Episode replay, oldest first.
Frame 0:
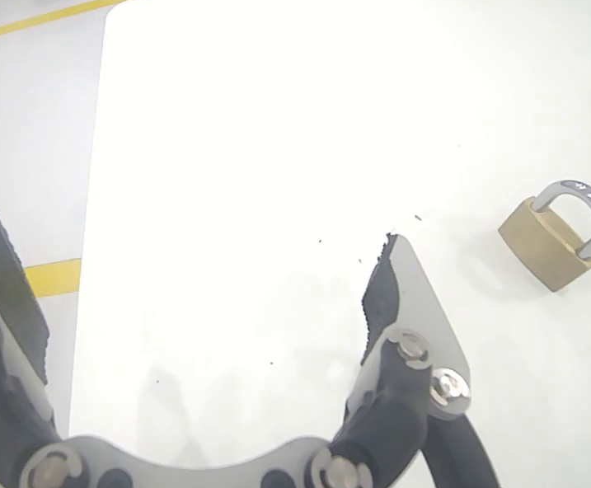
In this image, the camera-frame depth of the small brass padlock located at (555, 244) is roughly 22.7 cm.
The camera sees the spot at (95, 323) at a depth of 22.5 cm.
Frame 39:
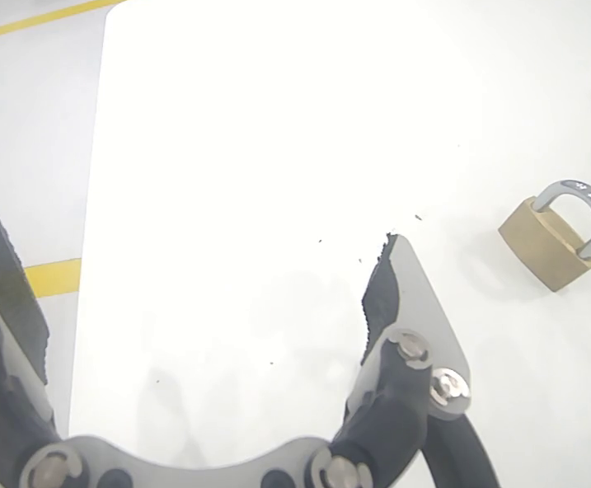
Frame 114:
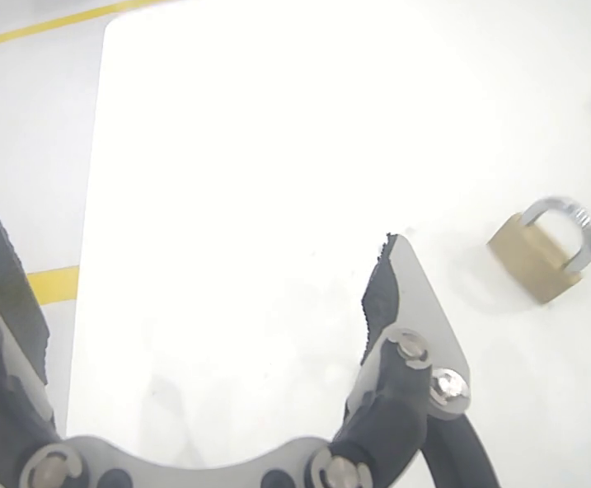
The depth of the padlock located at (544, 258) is 23.2 cm.
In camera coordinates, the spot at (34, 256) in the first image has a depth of 97.2 cm.
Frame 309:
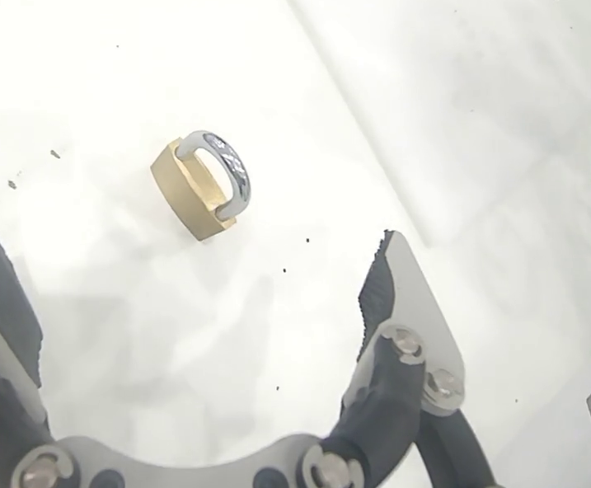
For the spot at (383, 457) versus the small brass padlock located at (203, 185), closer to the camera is the spot at (383, 457).
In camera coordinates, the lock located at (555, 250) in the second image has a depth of 22.9 cm.
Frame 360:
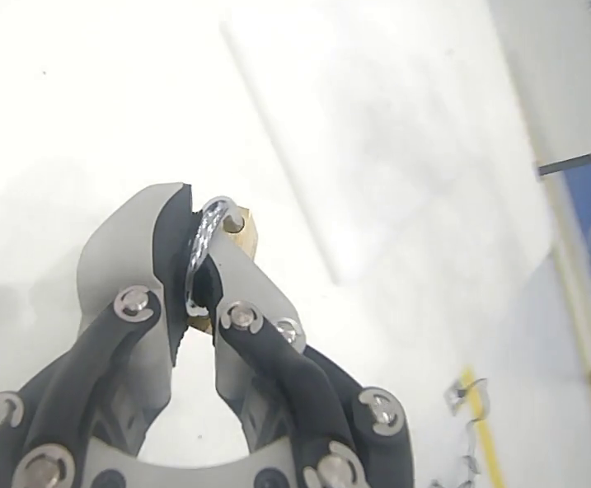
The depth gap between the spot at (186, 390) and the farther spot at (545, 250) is 50.5 cm.
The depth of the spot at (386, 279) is 33.8 cm.
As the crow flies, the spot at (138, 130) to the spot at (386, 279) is 22.9 cm.
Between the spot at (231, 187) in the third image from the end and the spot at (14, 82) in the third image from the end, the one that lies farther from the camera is the spot at (14, 82) in the third image from the end.
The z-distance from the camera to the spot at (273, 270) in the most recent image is 24.5 cm.
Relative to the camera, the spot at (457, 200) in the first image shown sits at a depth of 27.2 cm.
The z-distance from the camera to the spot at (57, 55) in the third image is 149.1 cm.
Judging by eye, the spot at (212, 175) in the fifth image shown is 21.8 cm from the camera.
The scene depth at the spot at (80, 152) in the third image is 118.6 cm.
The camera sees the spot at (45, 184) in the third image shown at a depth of 111.7 cm.
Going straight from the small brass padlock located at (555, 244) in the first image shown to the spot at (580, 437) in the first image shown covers 9.1 cm.
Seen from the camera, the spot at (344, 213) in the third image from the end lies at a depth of 27.7 cm.
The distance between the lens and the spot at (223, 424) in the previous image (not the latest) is 18.4 cm.
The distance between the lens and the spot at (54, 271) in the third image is 96.3 cm.
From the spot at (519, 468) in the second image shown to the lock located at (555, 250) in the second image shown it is 10.6 cm.
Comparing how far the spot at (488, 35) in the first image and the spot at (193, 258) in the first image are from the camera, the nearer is the spot at (193, 258) in the first image.
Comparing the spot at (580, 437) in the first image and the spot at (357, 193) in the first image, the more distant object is the spot at (357, 193) in the first image.
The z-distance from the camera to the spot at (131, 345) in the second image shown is 22.1 cm.
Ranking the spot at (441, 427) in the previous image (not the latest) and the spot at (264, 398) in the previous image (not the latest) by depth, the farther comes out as the spot at (264, 398) in the previous image (not the latest).
